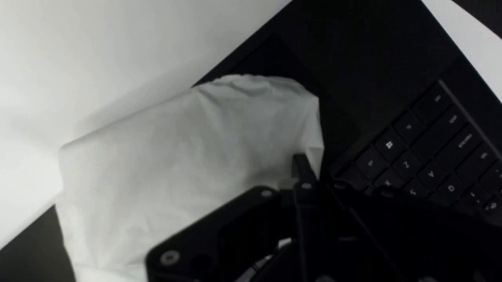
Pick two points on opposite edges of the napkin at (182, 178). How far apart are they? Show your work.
Actual span ~ 15.9 cm
Endpoints: (62, 231), (319, 118)
Apparent span = sqrt((319 - 62)**2 + (231 - 118)**2) = 281 px
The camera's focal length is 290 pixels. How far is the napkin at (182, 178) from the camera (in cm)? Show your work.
Distance = focal length * actual span / apparent span = 290 * 15.9 / 281 = 16.4 cm
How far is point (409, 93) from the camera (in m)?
0.204
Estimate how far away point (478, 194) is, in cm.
21.2
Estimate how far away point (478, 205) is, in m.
0.212
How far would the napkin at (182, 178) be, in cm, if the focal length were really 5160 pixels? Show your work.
Distance = focal length * actual span / apparent span = 5160 * 15.9 / 281 = 292.0 cm
